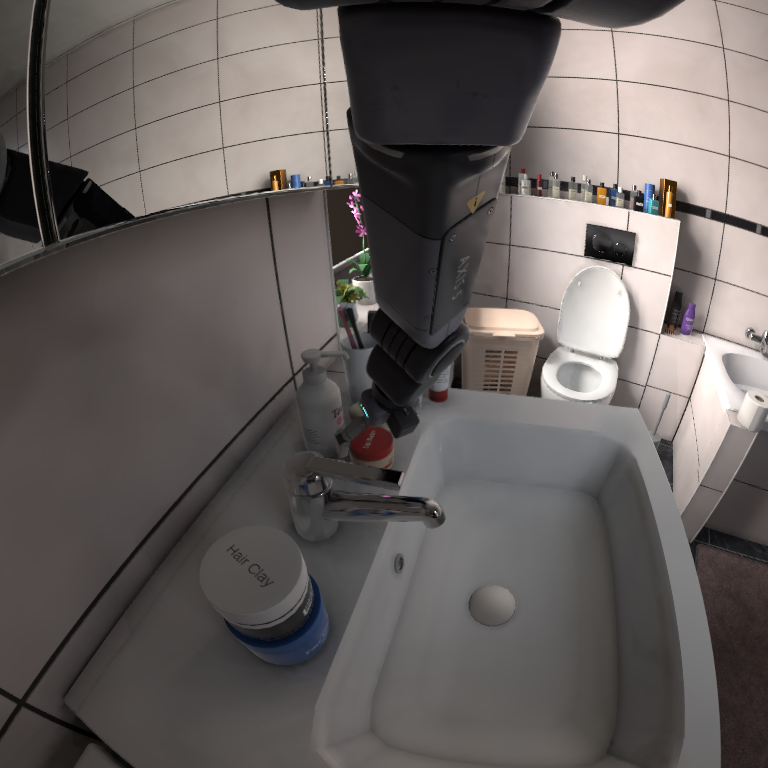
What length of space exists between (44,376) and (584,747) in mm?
591

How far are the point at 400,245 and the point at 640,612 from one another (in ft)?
1.42

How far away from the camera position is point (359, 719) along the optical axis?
0.814 feet

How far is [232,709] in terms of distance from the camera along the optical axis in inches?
8.15

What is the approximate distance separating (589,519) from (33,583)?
662 millimetres

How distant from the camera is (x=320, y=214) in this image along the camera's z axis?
0.63 metres

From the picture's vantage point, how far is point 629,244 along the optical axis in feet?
4.59

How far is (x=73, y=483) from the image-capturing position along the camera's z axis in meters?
0.24

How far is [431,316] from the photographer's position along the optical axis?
0.667 feet

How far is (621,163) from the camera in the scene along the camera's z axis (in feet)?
4.53

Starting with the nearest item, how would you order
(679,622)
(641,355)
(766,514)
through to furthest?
(679,622), (766,514), (641,355)

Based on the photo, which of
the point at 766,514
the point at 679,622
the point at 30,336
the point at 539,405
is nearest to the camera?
the point at 30,336

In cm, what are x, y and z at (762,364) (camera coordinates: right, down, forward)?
(196.2, -10.1, 122.3)

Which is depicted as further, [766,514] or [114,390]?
[766,514]

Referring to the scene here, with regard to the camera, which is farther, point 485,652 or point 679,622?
point 485,652

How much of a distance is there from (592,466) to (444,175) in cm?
52.8

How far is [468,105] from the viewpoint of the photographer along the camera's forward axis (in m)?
0.08

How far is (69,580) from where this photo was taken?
0.22 meters

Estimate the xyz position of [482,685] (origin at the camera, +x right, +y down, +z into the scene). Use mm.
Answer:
(105, 323, 299)

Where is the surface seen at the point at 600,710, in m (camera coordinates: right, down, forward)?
(0.225, 0.339, 0.235)

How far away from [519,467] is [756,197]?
1.95 meters

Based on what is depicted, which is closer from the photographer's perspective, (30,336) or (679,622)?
(30,336)

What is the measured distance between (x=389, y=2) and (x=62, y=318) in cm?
31.2
